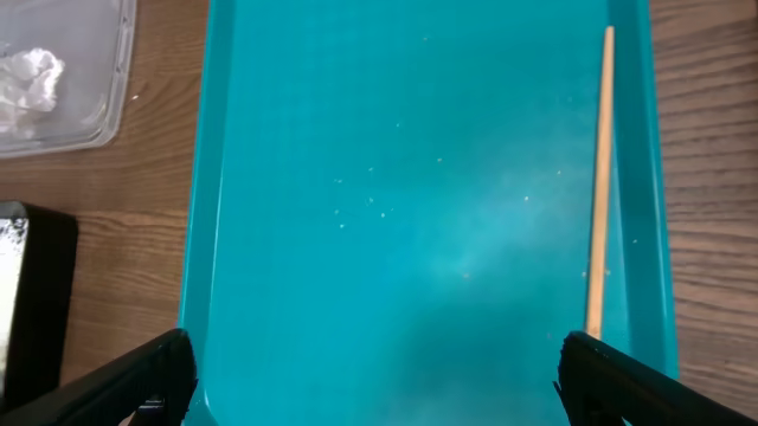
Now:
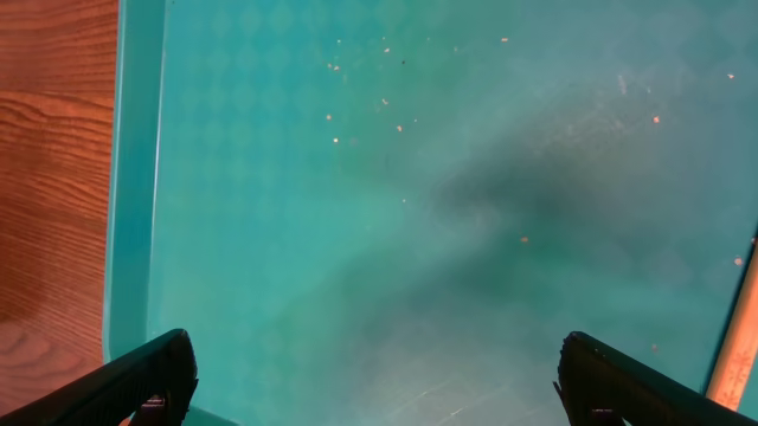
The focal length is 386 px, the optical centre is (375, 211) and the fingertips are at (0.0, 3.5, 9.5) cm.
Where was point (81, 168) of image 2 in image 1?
[152, 262]
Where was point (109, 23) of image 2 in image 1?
[180, 160]
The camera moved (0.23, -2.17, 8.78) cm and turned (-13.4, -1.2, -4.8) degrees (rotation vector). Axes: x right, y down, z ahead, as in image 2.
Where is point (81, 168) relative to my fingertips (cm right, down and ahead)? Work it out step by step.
Same point in image 1: (152, 262)
Lens distortion: small
Without the rotation = (152, 262) rotated by (13.4, 1.2, 4.8) degrees = (163, 153)
Shift in x = 163 - 81 = 82 px
Pixels from centre = 163 - 375 = -212 px
Depth = (focal length * move right - pixels from centre * move ahead) / shift = (386 * 0.23 - (-212) * 8.78) / 82 = (88.78 - (-1861.36)) / 82 = 1950.14 / 82 = 23.8 cm
Right of the camera ≈ -18.4 cm
Down from the camera ≈ -2.7 cm
Offset = (right, down, depth) - fingertips = (-18.4, -2.7, 23.8) - (0.0, 3.5, 9.5) = (-18.4, -6.2, 14.3) cm
Between the fingers? no
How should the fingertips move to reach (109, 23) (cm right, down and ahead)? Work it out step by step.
Same point in image 1: (180, 160)
Lens distortion: small
Without the rotation = (180, 160) rotated by (13.4, 1.2, 4.8) degrees = (187, 47)
Shift in x = 187 - 109 = 78 px
Pixels from centre = 187 - 375 = -188 px
Depth = (focal length * move right - pixels from centre * move ahead) / shift = (386 * 0.23 - (-188) * 8.78) / 78 = (88.78 - (-1650.64)) / 78 = 1739.42 / 78 = 22.3 cm
Right of the camera ≈ -15.6 cm
Down from the camera ≈ -11.1 cm
Offset = (right, down, depth) - fingertips = (-15.6, -11.1, 22.3) - (0.0, 3.5, 9.5) = (-15.6, -14.6, 12.8) cm
Between the fingers? no
